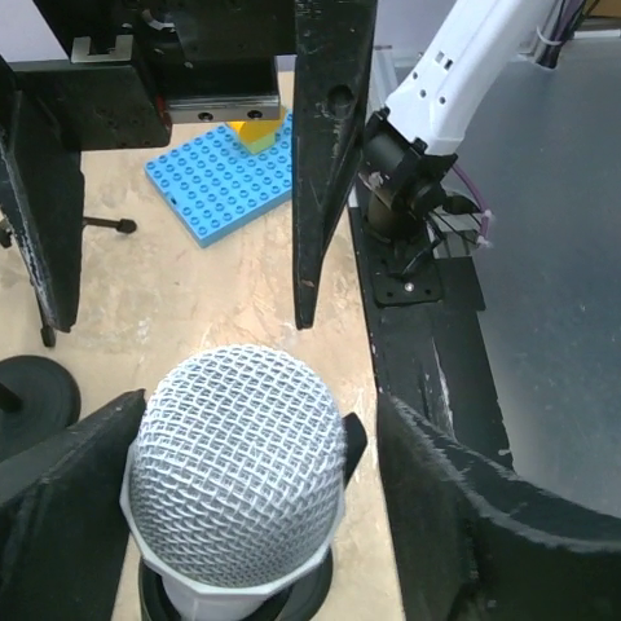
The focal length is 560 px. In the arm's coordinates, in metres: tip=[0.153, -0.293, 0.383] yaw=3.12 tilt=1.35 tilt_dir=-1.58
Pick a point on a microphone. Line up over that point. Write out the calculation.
Microphone: at (238, 452)
Where the gripper would land: (260, 406)
Gap right in the picture ~ -0.004 m
Gap up in the picture ~ -0.017 m
Picture right, in the arm's axes = (cos(yaw), sin(yaw)) = (cos(3.12), sin(3.12)) = (-1.000, 0.022)
Picture up, in the arm's axes = (-sin(yaw), cos(yaw)) = (-0.022, -1.000)
Move = gap right * picture right + gap up * picture up = -0.004 * (-1.000, 0.022) + (-0.017) * (-0.022, -1.000) = (0.004, 0.017) m
Target = tip + move = (0.153, -0.293) + (0.004, 0.017) = (0.157, -0.276) m
Length of the move = sqrt(0.004**2 + 0.017**2) = 0.017 m
Lined up before moving (within 0.02 m)? 0.017 < 0.02, so yes
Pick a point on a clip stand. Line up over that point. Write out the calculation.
Clip stand: at (21, 400)
Where the gripper would land: (260, 406)
Gap right in the picture ~ -0.247 m
Gap up in the picture ~ 0.131 m
Picture right, in the arm's axes = (cos(yaw), sin(yaw)) = (cos(3.12), sin(3.12)) = (-1.000, 0.022)
Picture up, in the arm's axes = (-sin(yaw), cos(yaw)) = (-0.022, -1.000)
Move = gap right * picture right + gap up * picture up = -0.247 * (-1.000, 0.022) + 0.131 * (-0.022, -1.000) = (0.244, -0.136) m
Target = tip + move = (0.153, -0.293) + (0.244, -0.136) = (0.397, -0.429) m
Length of the move = sqrt(0.244**2 + (-0.136)**2) = 0.279 m
Lined up before moving (within 0.02 m)? 0.279 >= 0.02, so no
